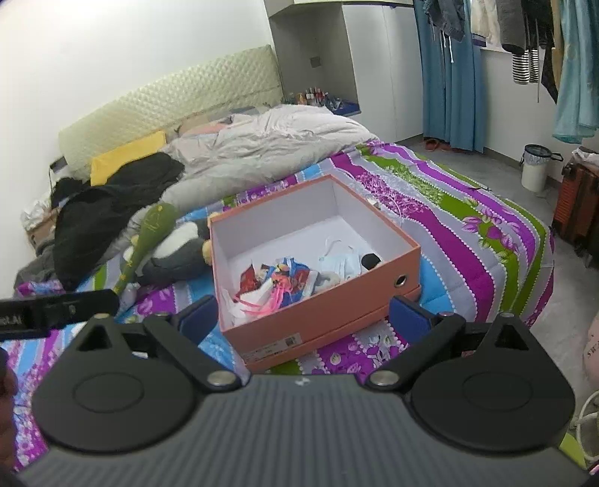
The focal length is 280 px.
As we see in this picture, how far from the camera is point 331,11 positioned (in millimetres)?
1569

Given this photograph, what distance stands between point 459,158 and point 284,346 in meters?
2.243

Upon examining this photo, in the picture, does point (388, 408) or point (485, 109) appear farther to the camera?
point (485, 109)

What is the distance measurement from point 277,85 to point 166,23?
1057mm

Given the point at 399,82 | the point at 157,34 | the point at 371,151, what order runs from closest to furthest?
1. the point at 371,151
2. the point at 157,34
3. the point at 399,82

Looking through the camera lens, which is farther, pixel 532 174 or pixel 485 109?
pixel 485 109

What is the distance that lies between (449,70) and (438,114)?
44.9 cm

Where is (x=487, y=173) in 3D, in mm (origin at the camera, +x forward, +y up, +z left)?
(1771, 444, -1407)

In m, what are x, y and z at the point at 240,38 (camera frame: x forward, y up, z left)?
(1.757, 1.502, 0.494)

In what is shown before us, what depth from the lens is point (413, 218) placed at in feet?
2.012

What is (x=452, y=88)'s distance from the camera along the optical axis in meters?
1.793

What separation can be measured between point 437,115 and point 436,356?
8.536ft

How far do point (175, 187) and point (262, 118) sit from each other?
70.0 cm

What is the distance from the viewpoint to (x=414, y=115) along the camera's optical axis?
221.2cm

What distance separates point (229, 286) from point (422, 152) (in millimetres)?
2179

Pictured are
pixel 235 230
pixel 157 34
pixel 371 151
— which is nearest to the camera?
pixel 235 230

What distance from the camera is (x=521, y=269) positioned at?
18.94 inches

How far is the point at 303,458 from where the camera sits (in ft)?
0.116

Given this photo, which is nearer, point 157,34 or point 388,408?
point 388,408

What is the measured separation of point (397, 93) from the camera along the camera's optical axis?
2012 millimetres

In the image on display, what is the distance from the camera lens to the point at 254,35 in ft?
5.862

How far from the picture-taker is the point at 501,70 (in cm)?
144.4

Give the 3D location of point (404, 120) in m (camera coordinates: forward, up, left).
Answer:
(2.184, 0.969, -0.880)
